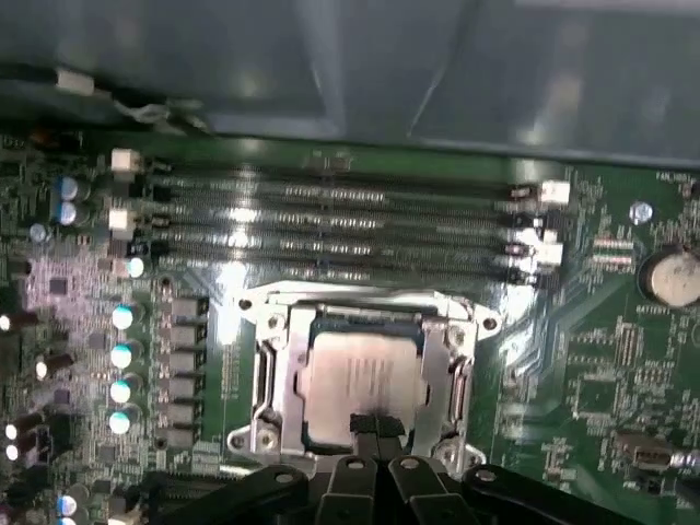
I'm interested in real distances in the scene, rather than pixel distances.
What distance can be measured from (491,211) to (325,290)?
7.0 centimetres

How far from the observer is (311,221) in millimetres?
165

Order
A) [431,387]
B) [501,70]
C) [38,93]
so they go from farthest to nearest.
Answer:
[431,387] > [38,93] > [501,70]

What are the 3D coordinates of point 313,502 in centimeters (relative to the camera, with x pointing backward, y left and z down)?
(-10.6, 0.9, 5.8)

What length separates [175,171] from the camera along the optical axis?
0.536 ft

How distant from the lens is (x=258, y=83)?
0.116 metres

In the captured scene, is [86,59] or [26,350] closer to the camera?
[86,59]

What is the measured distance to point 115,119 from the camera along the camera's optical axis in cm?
15.5

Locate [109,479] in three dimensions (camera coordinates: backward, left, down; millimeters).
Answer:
(-178, 100, 88)

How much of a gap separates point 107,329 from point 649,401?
219mm

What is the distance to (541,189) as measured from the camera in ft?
0.487

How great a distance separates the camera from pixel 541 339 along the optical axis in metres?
0.169

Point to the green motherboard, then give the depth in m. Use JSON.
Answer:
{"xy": [591, 372], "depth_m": 0.170}

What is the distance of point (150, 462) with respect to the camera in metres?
0.177

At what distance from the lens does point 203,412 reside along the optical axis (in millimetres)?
174

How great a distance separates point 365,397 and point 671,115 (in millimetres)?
128

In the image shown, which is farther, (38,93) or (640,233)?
(640,233)

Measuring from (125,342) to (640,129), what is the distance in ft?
0.625

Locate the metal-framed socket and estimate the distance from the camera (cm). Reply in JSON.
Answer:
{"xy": [270, 368], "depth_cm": 16.8}

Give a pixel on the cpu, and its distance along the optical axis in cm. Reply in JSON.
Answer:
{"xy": [357, 378], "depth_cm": 16.4}
